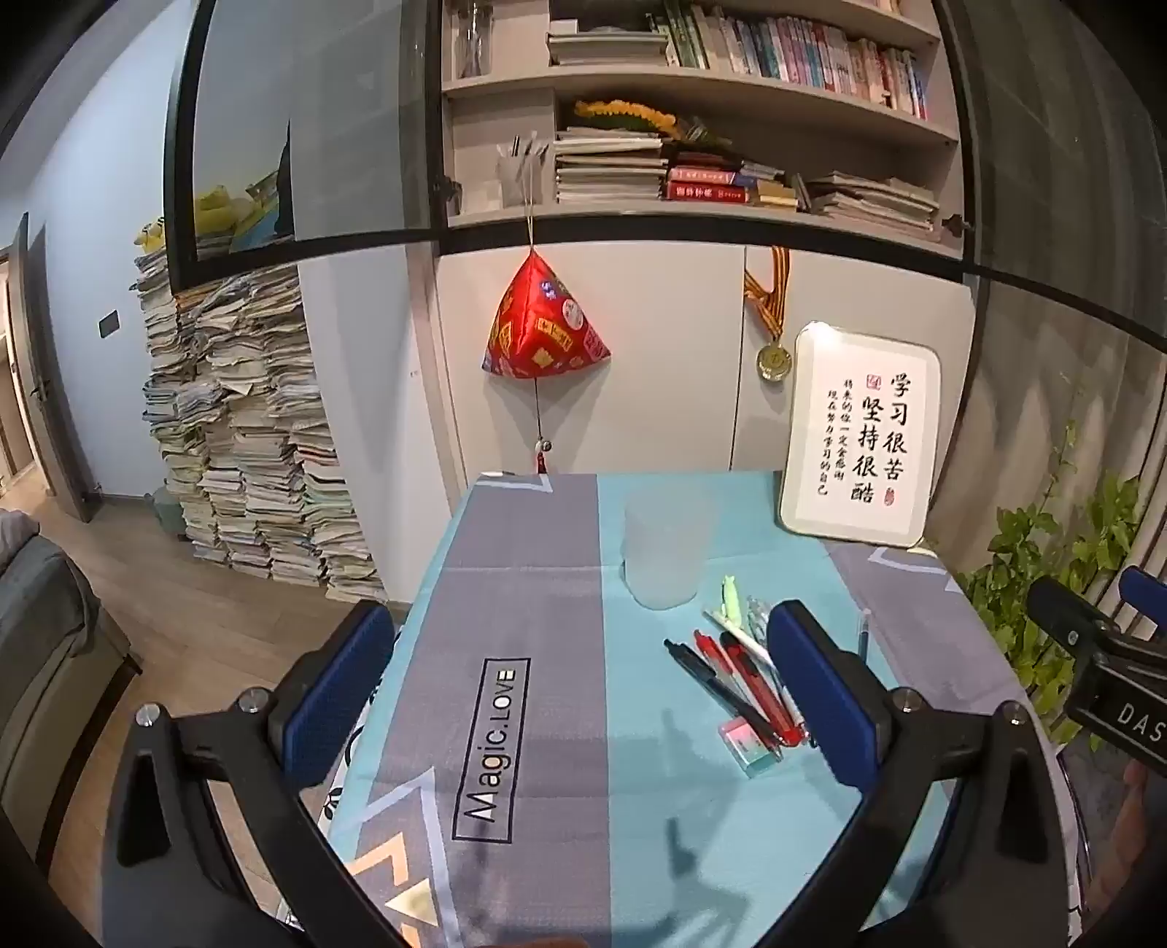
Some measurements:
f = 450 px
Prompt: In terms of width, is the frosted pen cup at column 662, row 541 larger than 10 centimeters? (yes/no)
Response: no

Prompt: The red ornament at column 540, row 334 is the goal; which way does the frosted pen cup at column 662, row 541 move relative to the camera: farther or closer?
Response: farther

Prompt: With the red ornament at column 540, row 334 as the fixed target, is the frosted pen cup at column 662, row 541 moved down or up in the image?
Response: up

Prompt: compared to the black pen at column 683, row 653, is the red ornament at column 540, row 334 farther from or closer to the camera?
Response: farther

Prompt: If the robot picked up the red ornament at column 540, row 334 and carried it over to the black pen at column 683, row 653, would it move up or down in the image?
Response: down

